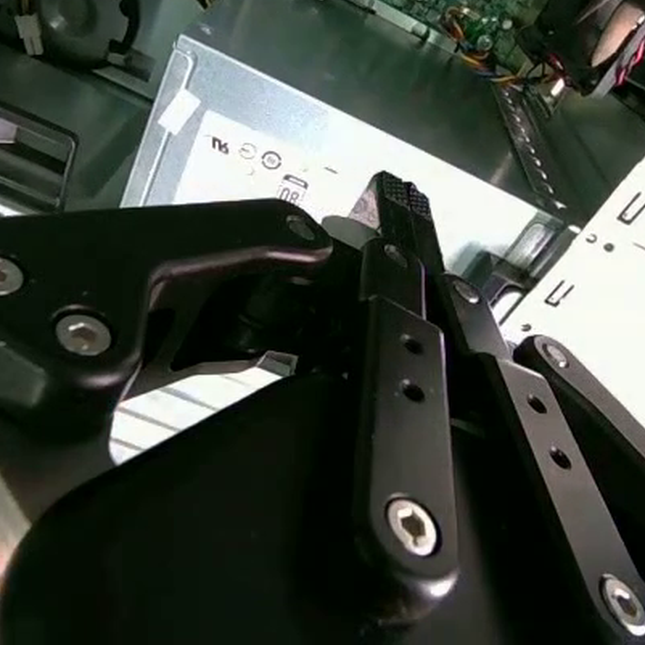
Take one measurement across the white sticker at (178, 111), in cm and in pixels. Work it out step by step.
Actual size ~ 1.5 cm
Edges: (166, 128), (192, 93)
Apparent size = sqrt((192 - 166)**2 + (128 - 93)**2) = 44 px
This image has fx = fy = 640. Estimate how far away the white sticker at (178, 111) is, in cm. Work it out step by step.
Depth = focal length * actual size / apparent size = 640 * 1.5 / 44 = 21.8 cm
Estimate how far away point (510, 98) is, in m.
0.31
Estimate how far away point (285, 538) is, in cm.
6.6
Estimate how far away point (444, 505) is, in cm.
6.8
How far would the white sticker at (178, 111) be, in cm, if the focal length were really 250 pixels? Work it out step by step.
Depth = focal length * actual size / apparent size = 250 * 1.5 / 44 = 8.5 cm
